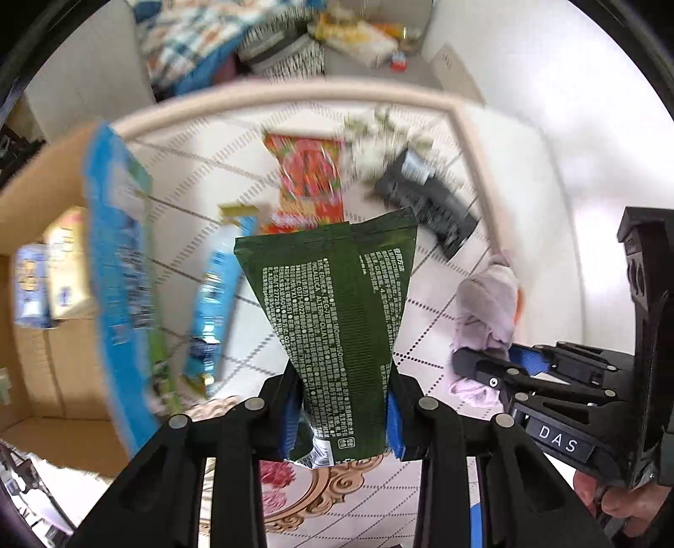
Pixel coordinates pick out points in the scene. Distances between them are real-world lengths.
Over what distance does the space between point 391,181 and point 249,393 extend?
0.835 feet

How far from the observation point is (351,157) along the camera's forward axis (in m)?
0.253

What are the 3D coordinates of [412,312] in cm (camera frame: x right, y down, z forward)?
(7.6, 2.7, 26.0)

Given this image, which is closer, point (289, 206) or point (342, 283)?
point (342, 283)

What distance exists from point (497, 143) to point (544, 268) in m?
0.221

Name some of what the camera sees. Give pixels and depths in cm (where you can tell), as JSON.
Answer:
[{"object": "dark green pouch", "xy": [337, 321], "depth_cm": 9.1}, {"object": "narrower blue sachet", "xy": [219, 287], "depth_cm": 19.8}, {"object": "blue packet", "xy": [114, 261]}, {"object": "white table", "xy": [544, 177], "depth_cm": 35.3}, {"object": "cardboard box", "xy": [38, 198]}]

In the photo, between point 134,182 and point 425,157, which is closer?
point 134,182

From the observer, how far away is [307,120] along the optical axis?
244 mm

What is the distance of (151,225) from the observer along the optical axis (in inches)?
7.65

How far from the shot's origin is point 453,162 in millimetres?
288

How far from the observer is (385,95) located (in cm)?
27.1

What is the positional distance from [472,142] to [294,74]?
0.624 meters

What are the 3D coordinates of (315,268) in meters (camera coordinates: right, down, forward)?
(-0.009, -0.007, 0.098)

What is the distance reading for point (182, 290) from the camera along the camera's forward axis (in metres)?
0.207

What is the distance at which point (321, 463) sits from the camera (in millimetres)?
92

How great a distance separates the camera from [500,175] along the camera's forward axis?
1.022 ft

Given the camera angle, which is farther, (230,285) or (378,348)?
(230,285)

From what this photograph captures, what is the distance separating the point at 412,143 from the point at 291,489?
0.427m
